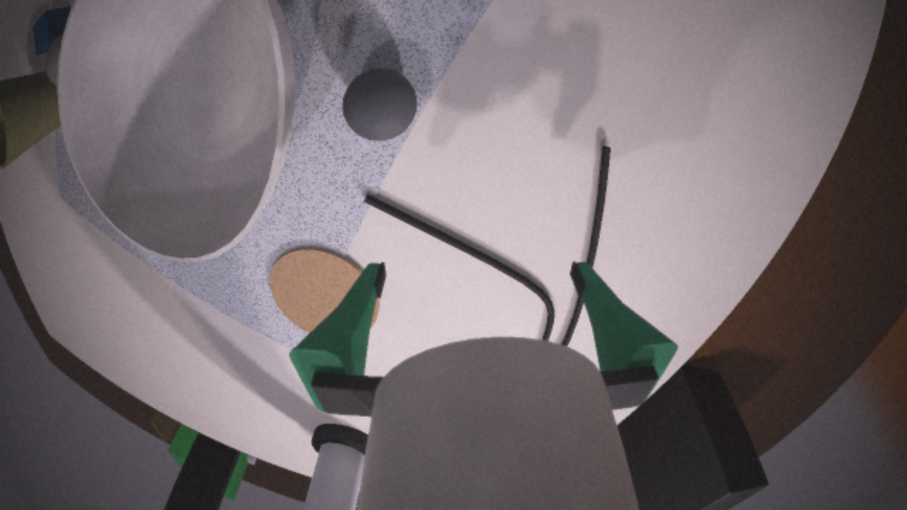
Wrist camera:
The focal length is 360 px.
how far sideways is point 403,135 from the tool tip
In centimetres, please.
That's 4.3 centimeters to the left.
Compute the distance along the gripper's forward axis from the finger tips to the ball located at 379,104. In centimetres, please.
3.9 centimeters in the pointing direction.
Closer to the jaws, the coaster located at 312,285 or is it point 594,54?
It would be point 594,54.
